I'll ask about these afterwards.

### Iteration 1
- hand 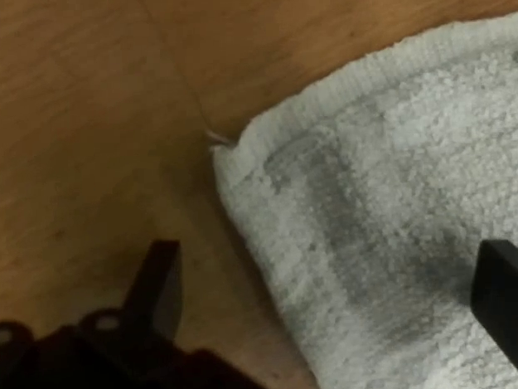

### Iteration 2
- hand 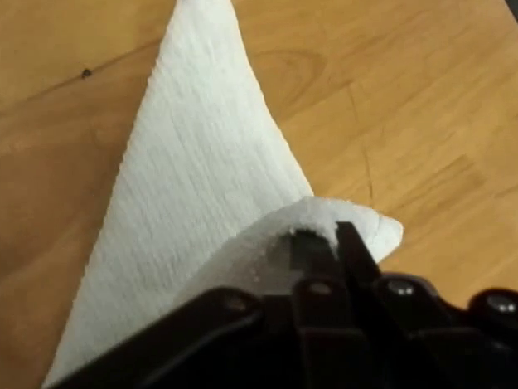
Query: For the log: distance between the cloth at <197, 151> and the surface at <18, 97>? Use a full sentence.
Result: The distance of the cloth at <197, 151> from the surface at <18, 97> is about 10cm.
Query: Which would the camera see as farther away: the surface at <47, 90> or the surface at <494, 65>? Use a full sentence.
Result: Of the surface at <47, 90> and the surface at <494, 65>, the one with the larger depth is the surface at <494, 65>.
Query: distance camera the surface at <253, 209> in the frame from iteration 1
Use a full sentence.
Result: The z-distance from the camera to the surface at <253, 209> in the frame from iteration 1 is 16cm.
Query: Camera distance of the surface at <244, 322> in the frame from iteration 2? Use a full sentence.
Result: The camera is separated from the surface at <244, 322> in the frame from iteration 2 by 12cm.
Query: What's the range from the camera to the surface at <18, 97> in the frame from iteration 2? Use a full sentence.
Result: The distance between the lens and the surface at <18, 97> in the frame from iteration 2 is 31cm.
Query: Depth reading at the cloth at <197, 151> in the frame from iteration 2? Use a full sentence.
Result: The cloth at <197, 151> in the frame from iteration 2 appears at a camera distance of 33cm.
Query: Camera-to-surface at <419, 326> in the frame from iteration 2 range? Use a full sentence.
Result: The distance from the camera to the surface at <419, 326> in the frame from iteration 2 is 11cm.
